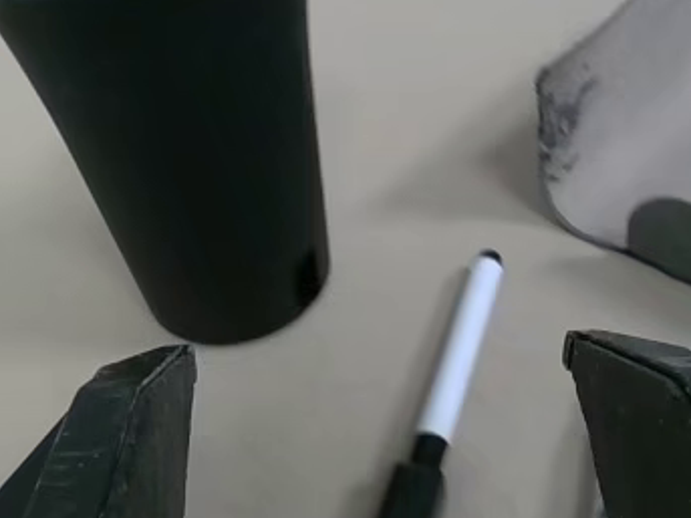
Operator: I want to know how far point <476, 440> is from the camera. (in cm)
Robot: I'd say 19.4cm.
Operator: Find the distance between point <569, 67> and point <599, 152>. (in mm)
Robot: Just about 46mm.
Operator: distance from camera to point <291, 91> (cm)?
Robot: Close to 18.0cm.
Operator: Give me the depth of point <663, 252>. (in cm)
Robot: That's 21.7cm.
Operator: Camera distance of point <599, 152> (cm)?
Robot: Around 24.9cm.
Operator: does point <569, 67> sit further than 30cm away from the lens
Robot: no
